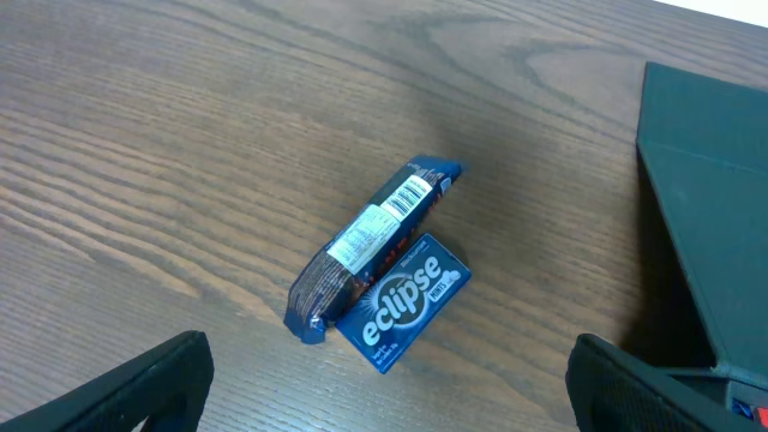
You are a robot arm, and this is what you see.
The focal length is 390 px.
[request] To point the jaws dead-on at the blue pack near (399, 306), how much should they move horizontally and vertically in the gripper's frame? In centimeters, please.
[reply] right by 0.7 cm and down by 6.9 cm
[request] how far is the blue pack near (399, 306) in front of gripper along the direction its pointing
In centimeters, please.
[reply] 10.3 cm
